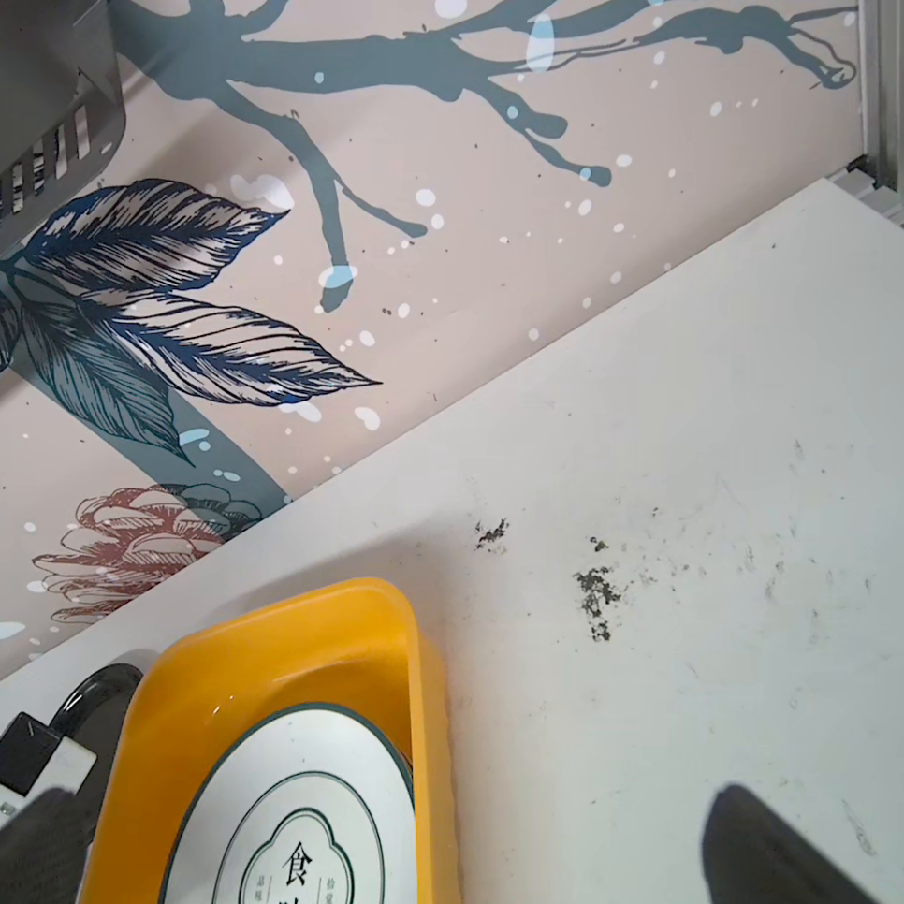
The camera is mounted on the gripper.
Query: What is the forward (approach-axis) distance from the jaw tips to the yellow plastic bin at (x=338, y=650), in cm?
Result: 29.7 cm.
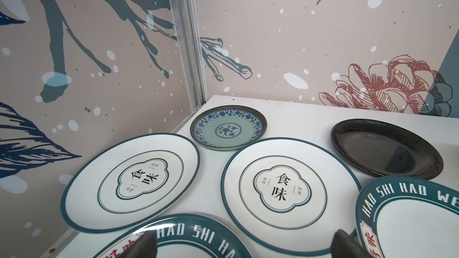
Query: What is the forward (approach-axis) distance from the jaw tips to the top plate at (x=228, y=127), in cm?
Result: 28.4 cm.
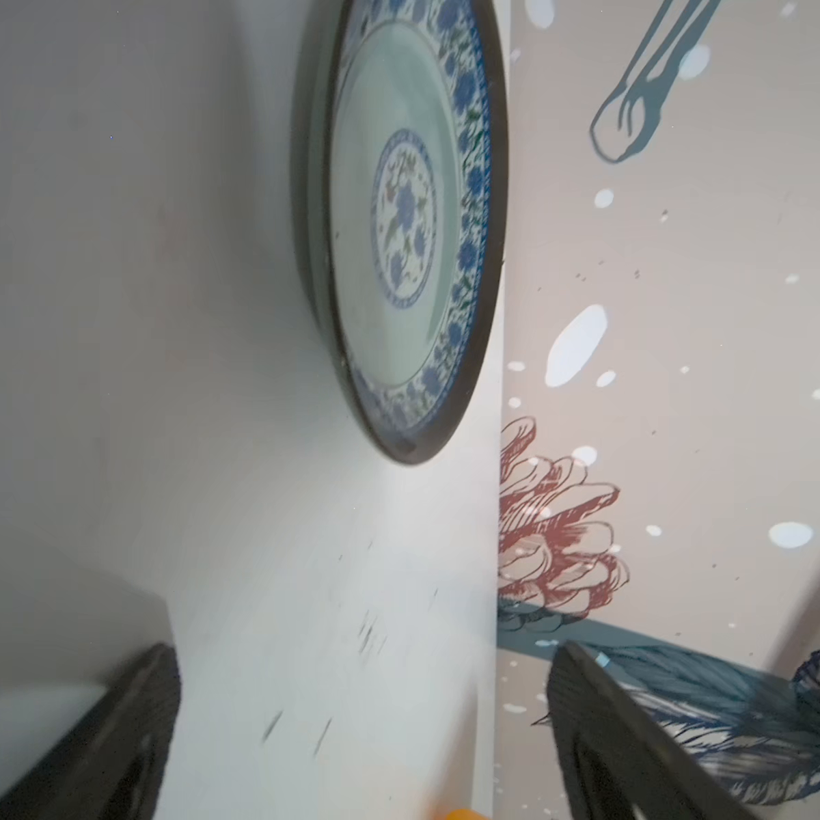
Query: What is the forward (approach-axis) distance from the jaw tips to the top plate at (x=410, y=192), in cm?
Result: 11.1 cm.
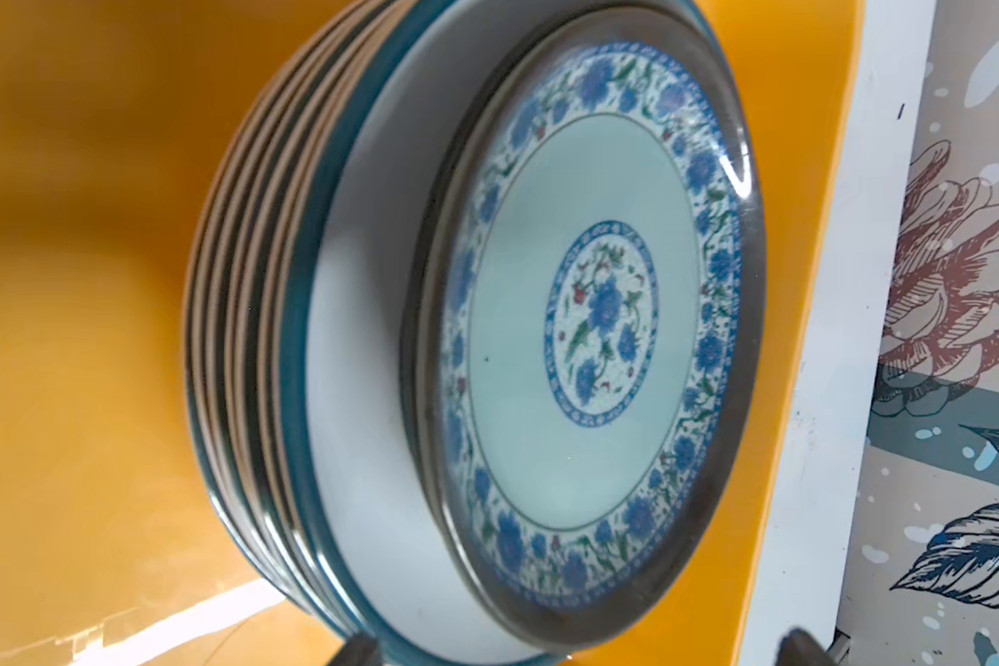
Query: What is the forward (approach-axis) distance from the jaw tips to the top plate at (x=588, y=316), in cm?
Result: 8.0 cm.
